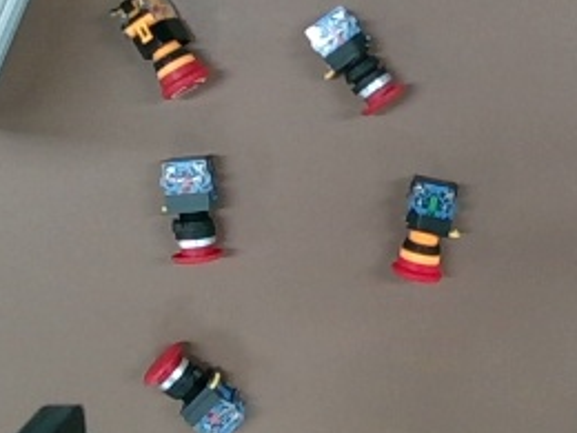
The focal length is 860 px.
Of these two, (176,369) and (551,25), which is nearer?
(551,25)

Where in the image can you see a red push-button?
(194,391)

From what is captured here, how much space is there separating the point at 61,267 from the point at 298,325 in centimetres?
18.8

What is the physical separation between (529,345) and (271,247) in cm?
21.5

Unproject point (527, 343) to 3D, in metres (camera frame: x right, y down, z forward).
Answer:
(0.188, 0.099, 0.670)

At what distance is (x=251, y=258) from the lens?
2.219ft

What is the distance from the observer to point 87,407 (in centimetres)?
71.6

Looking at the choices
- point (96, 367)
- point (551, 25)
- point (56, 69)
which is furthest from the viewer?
point (96, 367)

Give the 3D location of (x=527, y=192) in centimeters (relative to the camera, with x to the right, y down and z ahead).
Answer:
(18.3, -1.9, 64.4)

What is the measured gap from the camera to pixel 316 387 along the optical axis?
69.4 cm

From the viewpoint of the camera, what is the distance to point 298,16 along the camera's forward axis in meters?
0.633

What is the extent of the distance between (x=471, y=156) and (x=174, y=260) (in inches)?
9.52

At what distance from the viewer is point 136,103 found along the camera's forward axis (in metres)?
0.659

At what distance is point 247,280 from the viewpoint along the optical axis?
680 millimetres

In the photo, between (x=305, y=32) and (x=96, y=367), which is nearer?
(x=305, y=32)

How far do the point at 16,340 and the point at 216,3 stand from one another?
1.003 feet

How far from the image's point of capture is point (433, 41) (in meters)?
0.626

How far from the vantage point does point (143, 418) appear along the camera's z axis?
714 millimetres
